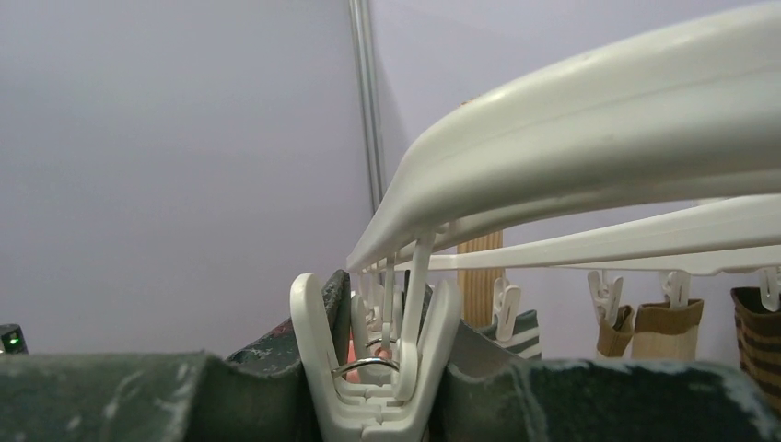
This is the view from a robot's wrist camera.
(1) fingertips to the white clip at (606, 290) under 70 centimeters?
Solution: Yes.
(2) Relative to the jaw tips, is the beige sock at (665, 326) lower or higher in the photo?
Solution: Lower.
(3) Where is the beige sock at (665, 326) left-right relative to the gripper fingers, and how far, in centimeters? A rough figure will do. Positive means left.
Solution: -25
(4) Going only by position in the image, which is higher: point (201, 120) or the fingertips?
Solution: Point (201, 120).
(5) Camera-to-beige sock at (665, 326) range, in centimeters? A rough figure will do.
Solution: 36
